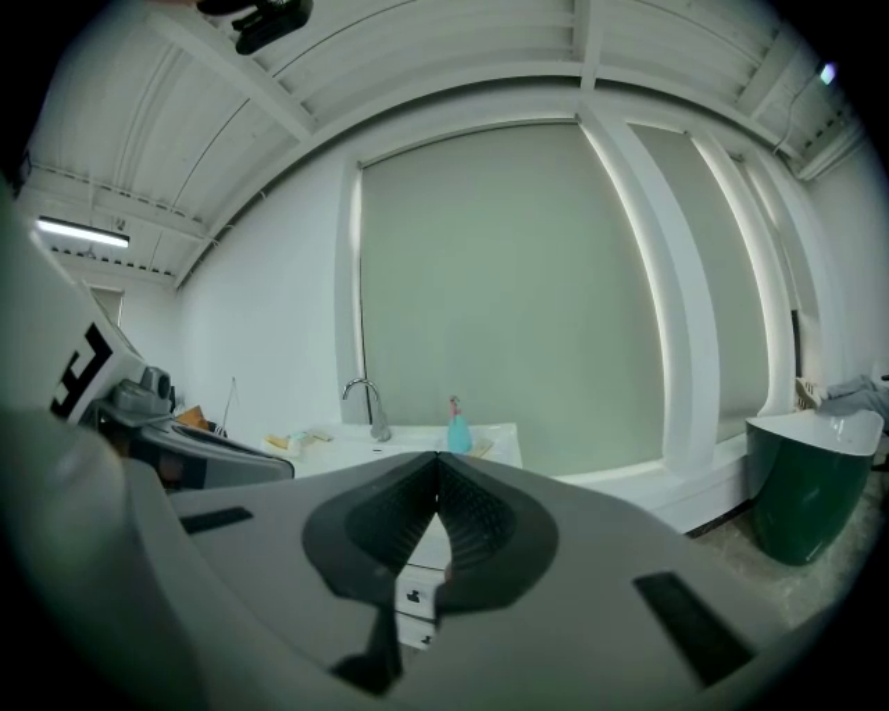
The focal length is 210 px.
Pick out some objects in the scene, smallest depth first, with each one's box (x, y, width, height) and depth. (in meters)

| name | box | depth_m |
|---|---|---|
| blue spray bottle | [447, 396, 25, 58] | 0.644 |
| silver faucet | [342, 378, 50, 64] | 0.727 |

